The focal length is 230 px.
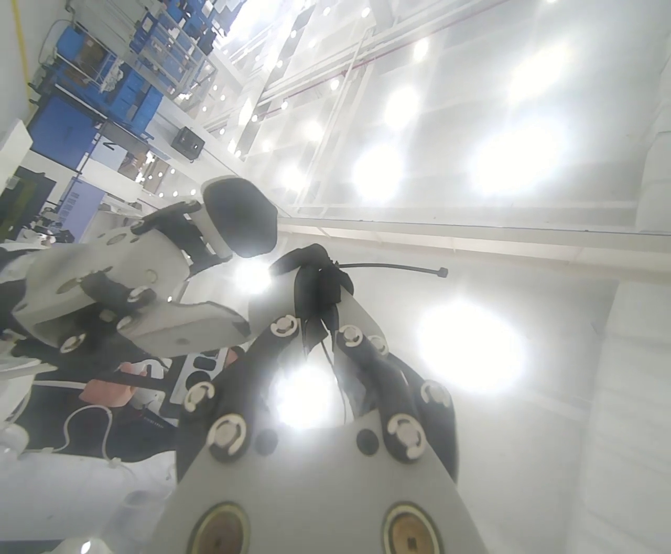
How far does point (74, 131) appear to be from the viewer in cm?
450.2

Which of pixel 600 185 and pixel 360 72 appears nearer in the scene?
pixel 600 185

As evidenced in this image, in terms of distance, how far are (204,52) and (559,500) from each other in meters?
10.778

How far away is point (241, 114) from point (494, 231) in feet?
34.590

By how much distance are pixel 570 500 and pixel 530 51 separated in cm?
922.4

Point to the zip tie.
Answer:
(442, 272)

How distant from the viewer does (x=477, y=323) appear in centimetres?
497.7

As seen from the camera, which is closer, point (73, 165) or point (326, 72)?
point (73, 165)

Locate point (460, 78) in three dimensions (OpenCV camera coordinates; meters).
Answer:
(3.781, -5.416, 6.436)

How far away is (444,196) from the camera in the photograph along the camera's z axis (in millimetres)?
5783

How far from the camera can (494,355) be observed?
15.460 feet

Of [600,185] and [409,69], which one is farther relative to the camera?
[409,69]

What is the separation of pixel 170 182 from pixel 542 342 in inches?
550.43

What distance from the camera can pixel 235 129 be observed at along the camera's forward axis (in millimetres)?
9787

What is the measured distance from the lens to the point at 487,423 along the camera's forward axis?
4.547m

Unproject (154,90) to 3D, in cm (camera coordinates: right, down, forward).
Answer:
(-348.1, -382.5, 484.1)

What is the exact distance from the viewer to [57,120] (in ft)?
14.060

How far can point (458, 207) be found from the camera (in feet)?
18.137
